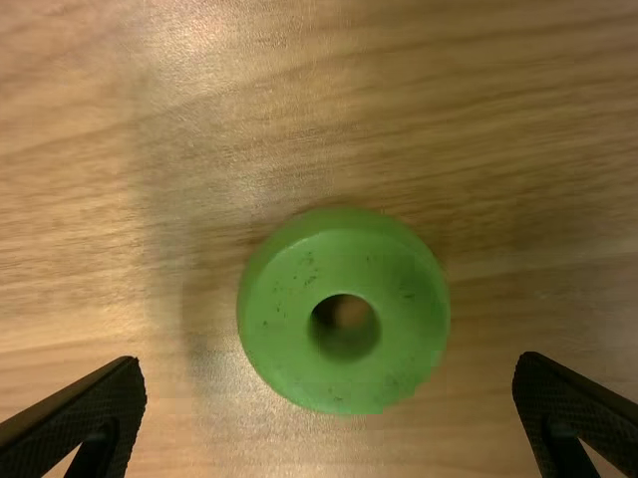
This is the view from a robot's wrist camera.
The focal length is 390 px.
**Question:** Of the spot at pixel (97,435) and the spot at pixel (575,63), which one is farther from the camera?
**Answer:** the spot at pixel (575,63)

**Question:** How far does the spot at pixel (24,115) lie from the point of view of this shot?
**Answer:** 99mm

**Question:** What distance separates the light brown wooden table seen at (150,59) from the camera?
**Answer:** 95mm

